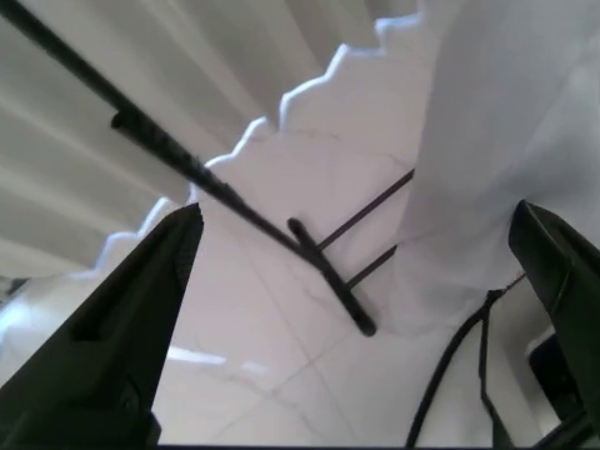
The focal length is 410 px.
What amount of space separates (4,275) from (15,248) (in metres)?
0.21

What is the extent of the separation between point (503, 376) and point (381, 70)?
0.97 m

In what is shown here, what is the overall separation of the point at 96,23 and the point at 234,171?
56.0cm

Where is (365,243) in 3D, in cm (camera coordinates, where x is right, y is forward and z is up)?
(17.8, 108.4, -4.9)

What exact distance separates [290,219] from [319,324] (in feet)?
1.04

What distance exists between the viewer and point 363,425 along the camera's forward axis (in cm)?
92.6

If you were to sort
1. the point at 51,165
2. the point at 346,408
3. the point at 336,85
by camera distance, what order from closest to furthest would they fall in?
the point at 346,408, the point at 51,165, the point at 336,85

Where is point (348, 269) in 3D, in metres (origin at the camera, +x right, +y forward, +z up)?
(0.131, 1.079, -0.119)

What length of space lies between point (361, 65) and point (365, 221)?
1.805 feet

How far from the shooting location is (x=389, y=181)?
3.685 feet

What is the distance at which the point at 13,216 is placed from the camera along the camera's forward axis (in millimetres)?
1184

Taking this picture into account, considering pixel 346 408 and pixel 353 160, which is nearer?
pixel 346 408

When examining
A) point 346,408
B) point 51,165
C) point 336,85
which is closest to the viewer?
point 346,408

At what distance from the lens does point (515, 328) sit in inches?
26.58

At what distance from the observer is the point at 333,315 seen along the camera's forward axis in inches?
41.33

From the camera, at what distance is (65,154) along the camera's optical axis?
1135 millimetres

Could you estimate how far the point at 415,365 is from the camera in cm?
92.9

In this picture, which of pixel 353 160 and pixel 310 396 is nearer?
pixel 310 396

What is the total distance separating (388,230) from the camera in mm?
1071

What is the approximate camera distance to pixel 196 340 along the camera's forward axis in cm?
117.7

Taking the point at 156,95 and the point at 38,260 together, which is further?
the point at 38,260

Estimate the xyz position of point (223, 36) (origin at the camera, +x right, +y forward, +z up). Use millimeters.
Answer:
(-206, 1108, 510)

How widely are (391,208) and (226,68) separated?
613mm
